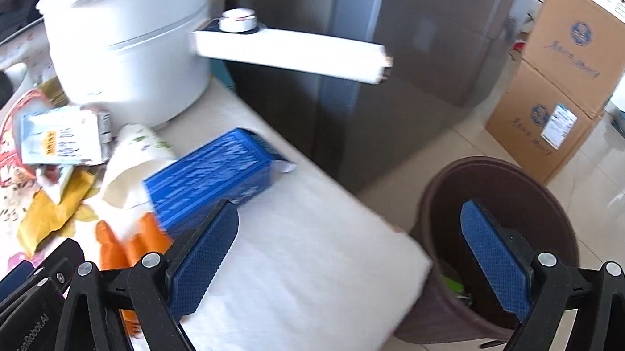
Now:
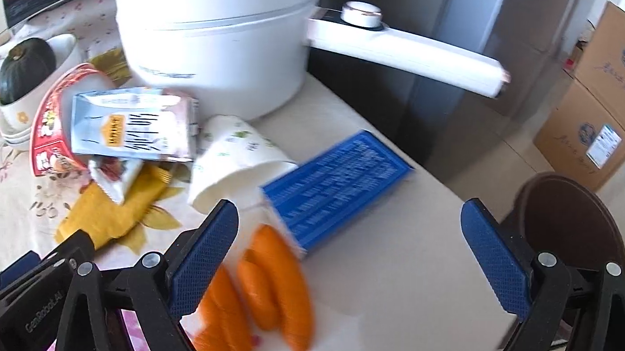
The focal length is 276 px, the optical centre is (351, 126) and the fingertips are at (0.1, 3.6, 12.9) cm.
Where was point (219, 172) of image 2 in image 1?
[117, 171]
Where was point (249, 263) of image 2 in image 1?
[136, 244]
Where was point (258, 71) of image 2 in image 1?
[156, 83]
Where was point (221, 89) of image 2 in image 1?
[127, 102]
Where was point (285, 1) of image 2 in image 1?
[169, 19]
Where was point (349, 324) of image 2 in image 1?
[216, 303]
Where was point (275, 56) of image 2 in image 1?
[167, 68]
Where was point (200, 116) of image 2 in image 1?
[112, 125]
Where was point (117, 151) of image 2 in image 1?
[53, 159]
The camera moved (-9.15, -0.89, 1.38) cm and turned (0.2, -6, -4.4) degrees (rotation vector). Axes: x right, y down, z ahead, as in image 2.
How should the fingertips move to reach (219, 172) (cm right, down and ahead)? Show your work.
Same point in image 1: (117, 171)
Lens distortion: too large to triangulate
Depth ≈ 18.1 cm
Right of the camera ≈ -9.5 cm
Down from the camera ≈ 3.3 cm
From the fingertips = (right, down, depth) - fingertips = (-9.5, 3.3, 18.1) - (0.1, 3.6, 12.9) = (-9.6, -0.3, 5.2) cm
Is that point where the fingertips would close? no
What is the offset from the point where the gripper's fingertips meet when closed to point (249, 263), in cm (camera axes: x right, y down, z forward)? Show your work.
Same point in image 1: (136, 244)
Lens distortion: too large to triangulate
Depth ≈ 14.9 cm
Right of the camera ≈ -6.4 cm
Down from the camera ≈ 8.6 cm
From the fingertips = (right, down, depth) - fingertips = (-6.4, 8.6, 14.9) - (0.1, 3.6, 12.9) = (-6.5, 5.0, 2.0) cm
Is that point where the fingertips would close? no
